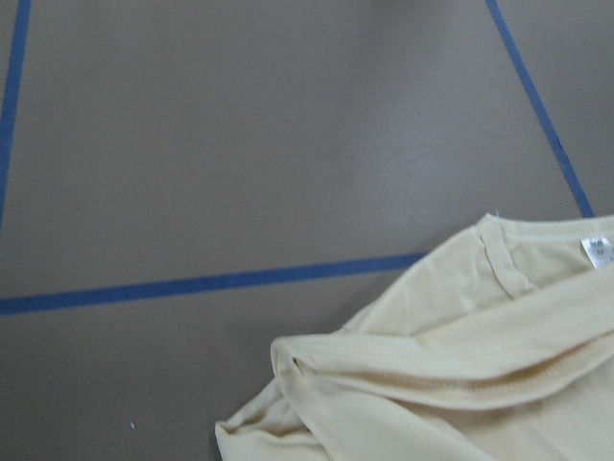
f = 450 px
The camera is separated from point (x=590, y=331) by 28.0 centimetres.
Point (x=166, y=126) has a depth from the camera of 31.8 centimetres.
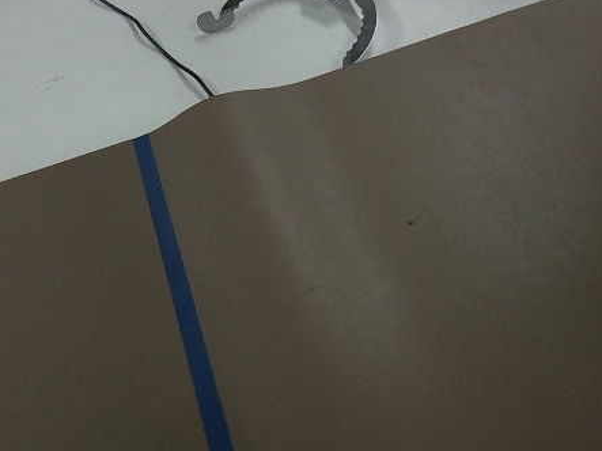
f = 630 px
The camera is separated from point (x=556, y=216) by 31.5 centimetres.
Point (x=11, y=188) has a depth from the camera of 36.2 centimetres.
